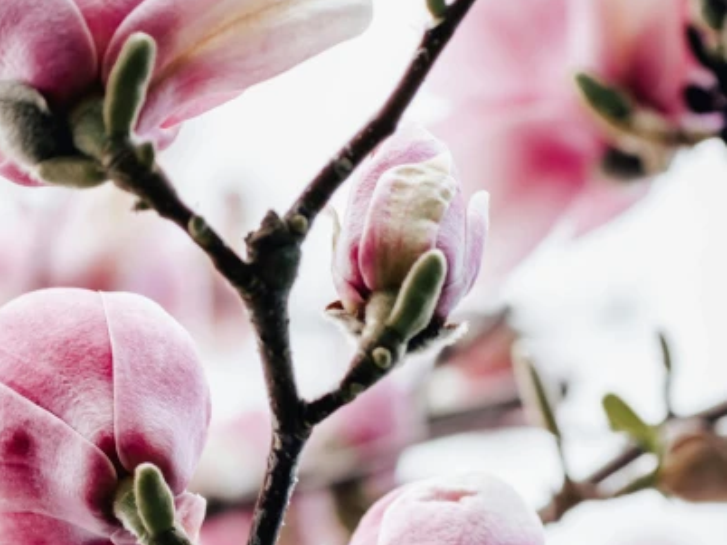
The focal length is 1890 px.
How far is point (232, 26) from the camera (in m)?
0.339
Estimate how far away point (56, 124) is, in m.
0.338
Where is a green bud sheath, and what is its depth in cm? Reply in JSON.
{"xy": [129, 84], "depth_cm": 32.0}
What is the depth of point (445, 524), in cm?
39.1
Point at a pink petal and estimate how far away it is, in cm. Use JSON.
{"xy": [237, 29], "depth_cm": 33.9}
